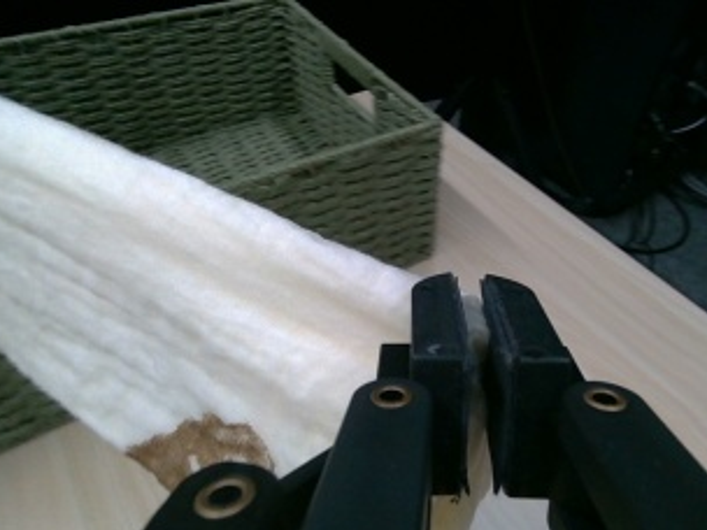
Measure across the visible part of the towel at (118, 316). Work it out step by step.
True size ~ 6.9 cm
Edge pixels: (75, 415), (182, 172)
Size in pixels = sqrt((182 - 75)**2 + (415 - 172)**2) = 266 px
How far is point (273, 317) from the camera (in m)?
0.112
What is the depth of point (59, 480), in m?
0.280
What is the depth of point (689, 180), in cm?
156.8
